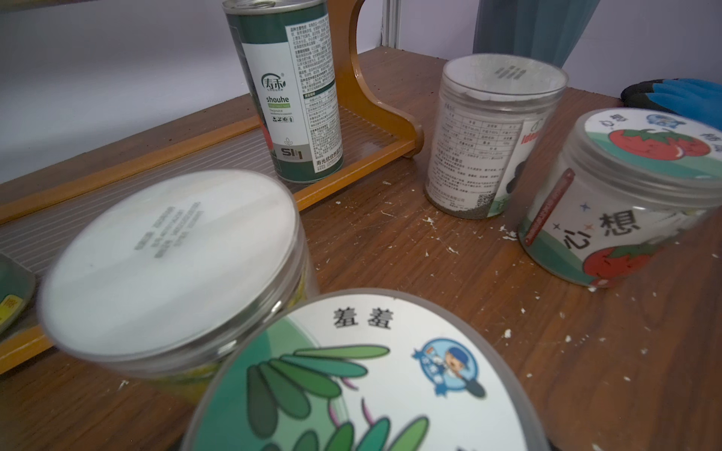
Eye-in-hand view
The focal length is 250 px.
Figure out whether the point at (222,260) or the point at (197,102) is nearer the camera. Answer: the point at (222,260)
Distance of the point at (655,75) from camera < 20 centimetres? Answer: no
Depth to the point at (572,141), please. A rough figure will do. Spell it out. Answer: sixteen centimetres
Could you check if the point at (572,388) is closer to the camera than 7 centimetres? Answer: no
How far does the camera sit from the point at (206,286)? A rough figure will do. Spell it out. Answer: eight centimetres
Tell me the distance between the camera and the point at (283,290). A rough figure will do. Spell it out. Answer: nine centimetres
